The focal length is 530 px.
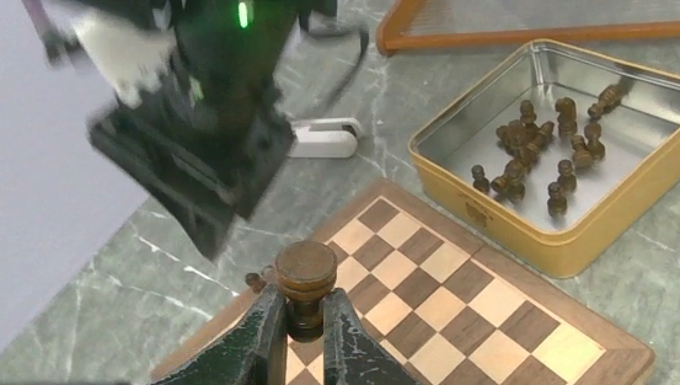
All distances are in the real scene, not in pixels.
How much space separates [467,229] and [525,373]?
0.16 m

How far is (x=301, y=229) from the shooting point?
560 mm

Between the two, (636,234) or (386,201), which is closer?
(636,234)

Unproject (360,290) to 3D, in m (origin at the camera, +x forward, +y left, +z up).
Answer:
(0.443, -0.018, -0.083)

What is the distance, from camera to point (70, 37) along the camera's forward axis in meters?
0.32

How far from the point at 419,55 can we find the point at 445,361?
0.44m

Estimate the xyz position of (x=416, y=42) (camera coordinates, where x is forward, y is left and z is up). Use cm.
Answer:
(68.1, -9.5, 18.6)

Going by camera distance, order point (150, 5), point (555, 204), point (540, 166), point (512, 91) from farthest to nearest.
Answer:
point (512, 91) > point (540, 166) > point (555, 204) > point (150, 5)

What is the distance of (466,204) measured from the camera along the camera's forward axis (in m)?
0.46

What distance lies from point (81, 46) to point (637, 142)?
0.44 m

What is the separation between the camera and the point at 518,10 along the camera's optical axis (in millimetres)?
674

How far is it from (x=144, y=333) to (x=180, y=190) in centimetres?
29.0

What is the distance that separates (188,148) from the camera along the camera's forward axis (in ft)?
1.02

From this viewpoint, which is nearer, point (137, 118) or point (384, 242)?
point (137, 118)

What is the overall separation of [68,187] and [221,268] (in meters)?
0.23

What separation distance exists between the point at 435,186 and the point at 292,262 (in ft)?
1.22

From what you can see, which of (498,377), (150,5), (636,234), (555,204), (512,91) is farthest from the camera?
(512,91)

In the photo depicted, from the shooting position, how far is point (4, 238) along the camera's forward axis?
60.1 cm

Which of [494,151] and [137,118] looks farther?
[494,151]

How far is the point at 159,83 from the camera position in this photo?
0.33 metres

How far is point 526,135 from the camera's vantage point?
49.1cm

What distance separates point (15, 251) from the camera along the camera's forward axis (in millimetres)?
612

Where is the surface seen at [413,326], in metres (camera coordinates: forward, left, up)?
(0.401, -0.057, -0.103)
